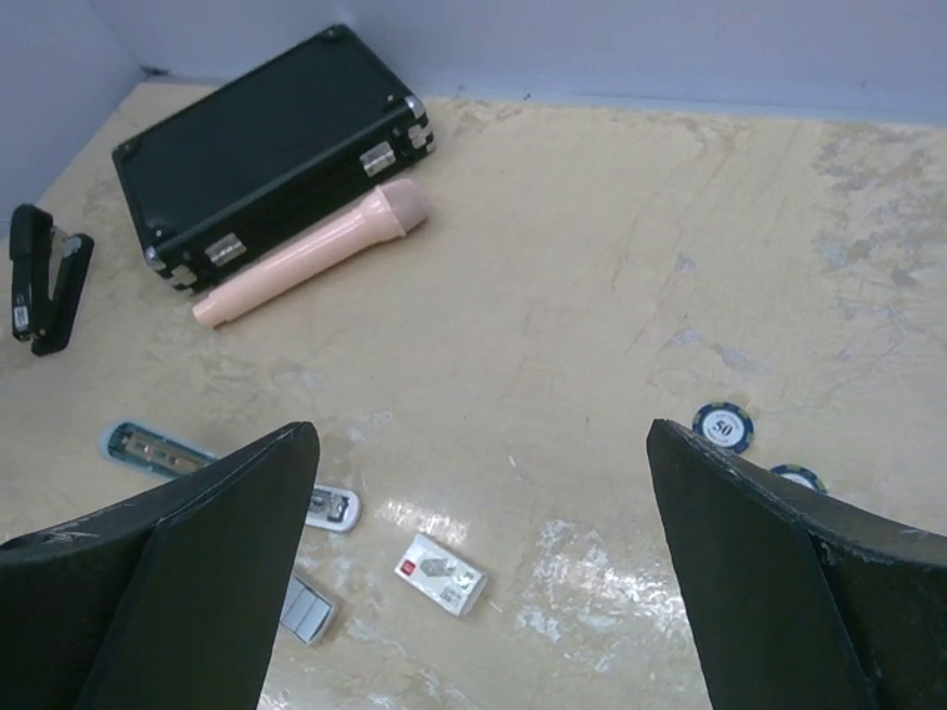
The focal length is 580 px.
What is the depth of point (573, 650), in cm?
35.7
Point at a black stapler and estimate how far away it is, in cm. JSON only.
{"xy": [45, 252], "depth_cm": 58.6}
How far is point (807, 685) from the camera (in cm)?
7.8
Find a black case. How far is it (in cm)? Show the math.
Location: (320, 124)
Edges: (138, 232), (397, 77)
Apparent span = sqrt((397 - 138)^2 + (232 - 77)^2) = 302 px
Physical span: about 28.9 cm
Distance from the camera = focal length * physical span / apparent span = 580 * 28.9 / 302 = 55.5 cm
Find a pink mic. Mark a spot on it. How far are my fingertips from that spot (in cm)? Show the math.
Where the fingertips would meet: pixel (479, 434), depth: about 14.9 cm
Pink mic: pixel (392, 210), depth: about 51.3 cm
Forward = object depth - fingertip depth = 51.3 - 14.9 = 36.4 cm
Right of the fingertips: about -8.0 cm
Down from the fingertips: about -15.3 cm
Total distance = sqrt(forward^2 + right^2 + down^2) = sqrt(36.4^2 + (-8.0)^2 + (-15.3)^2) = 40.3 cm
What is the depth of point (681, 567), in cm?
12.5
